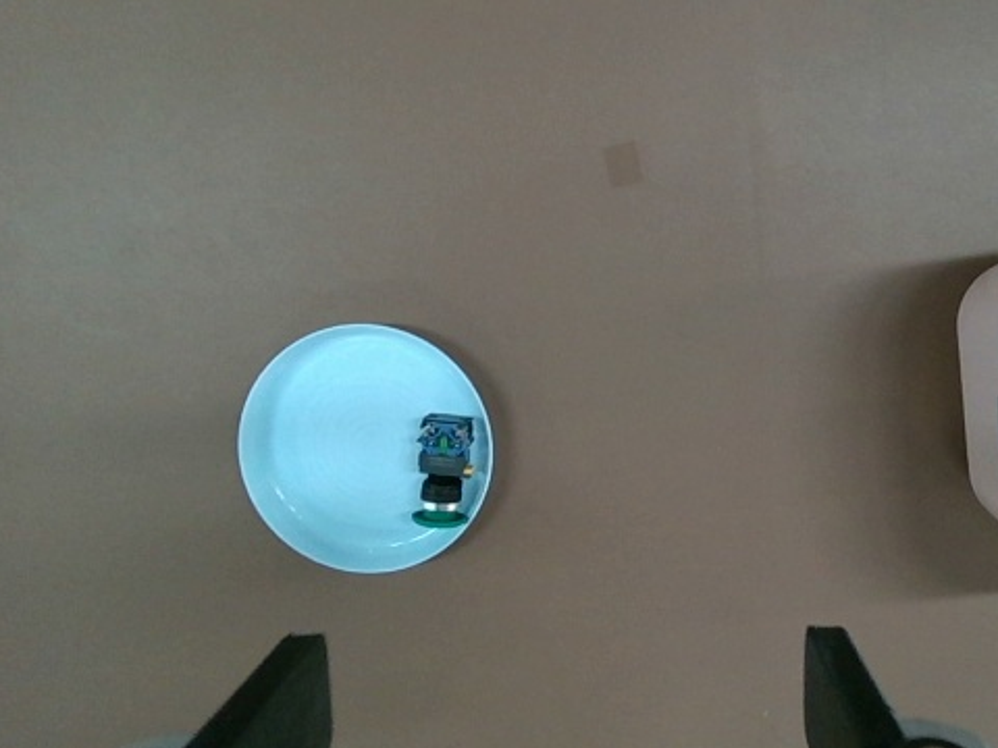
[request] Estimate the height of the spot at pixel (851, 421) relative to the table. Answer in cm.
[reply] 0.0 cm
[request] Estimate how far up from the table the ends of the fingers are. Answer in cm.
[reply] 43.1 cm
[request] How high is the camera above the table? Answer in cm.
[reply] 58.8 cm
